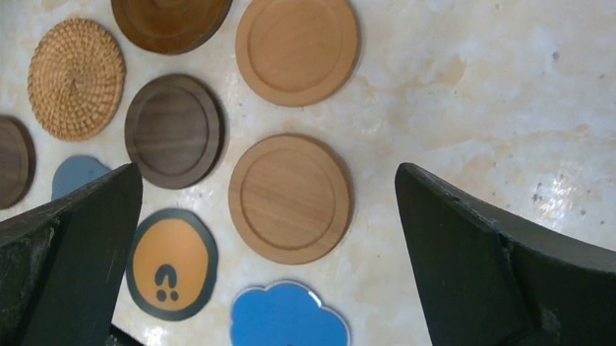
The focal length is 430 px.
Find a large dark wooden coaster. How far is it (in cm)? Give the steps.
Position in the image: (173, 129)
Edges: (174, 75), (174, 188)
Size in pixels = 188 − 75 = 113 px
True size ≈ 8.8 cm
Distance = focal length × true size / size in pixels = 430 × 8.8 / 113 = 33.5 cm
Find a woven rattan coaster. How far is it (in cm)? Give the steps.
Position in the image: (78, 66)
Edges: (76, 19), (76, 140)
Size in pixels = 140 − 19 = 121 px
True size ≈ 10.6 cm
Distance = focal length × true size / size in pixels = 430 × 10.6 / 121 = 37.7 cm
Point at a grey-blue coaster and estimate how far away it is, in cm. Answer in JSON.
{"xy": [81, 169], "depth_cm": 36.7}
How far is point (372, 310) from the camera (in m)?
0.279
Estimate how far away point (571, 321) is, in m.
0.062
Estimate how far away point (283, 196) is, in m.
0.298
